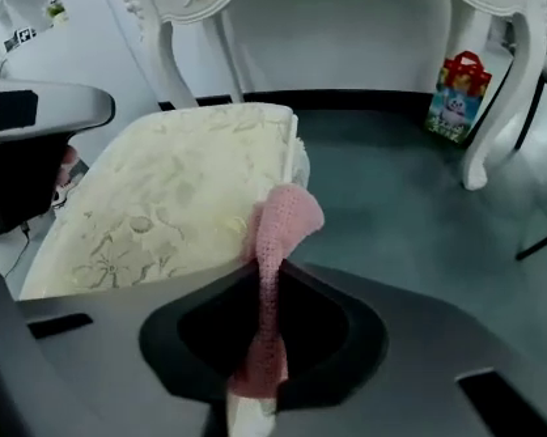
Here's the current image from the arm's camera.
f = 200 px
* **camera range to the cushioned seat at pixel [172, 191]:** 14.5 centimeters
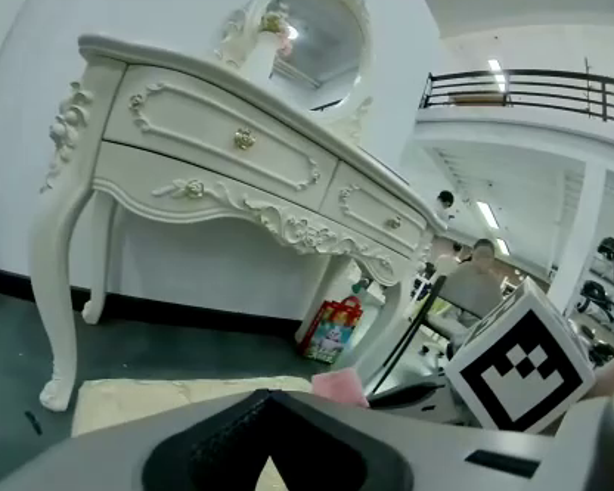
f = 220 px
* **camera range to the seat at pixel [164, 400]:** 12.1 centimeters
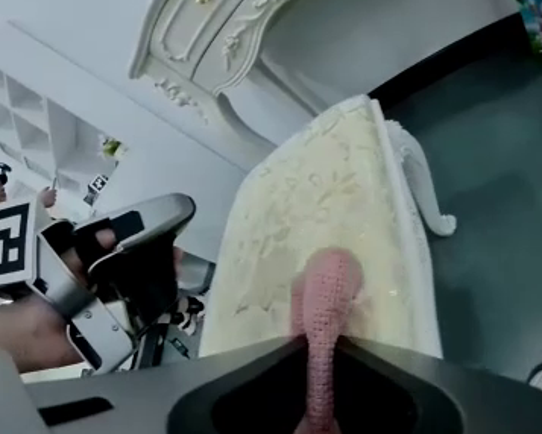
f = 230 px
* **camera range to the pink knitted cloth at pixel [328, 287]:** 9.8 centimeters
